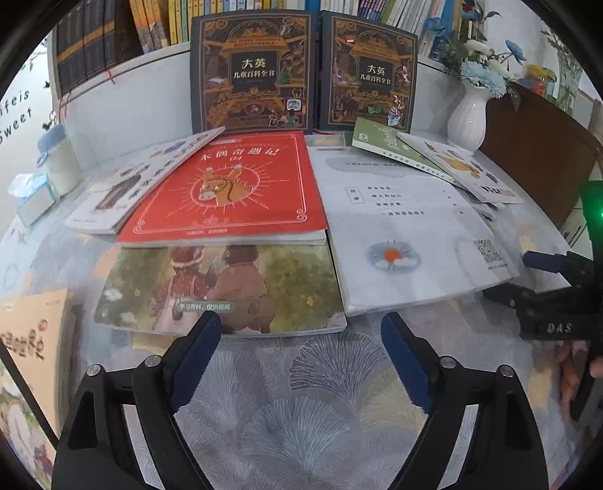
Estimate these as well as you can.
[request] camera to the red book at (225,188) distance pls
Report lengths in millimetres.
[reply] 196mm.
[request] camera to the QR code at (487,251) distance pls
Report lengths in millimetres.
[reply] 149mm.
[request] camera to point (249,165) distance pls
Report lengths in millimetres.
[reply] 228mm.
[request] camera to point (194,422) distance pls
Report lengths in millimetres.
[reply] 89mm.
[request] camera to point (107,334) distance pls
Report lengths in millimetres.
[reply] 113mm.
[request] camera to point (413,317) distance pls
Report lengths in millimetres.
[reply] 137mm.
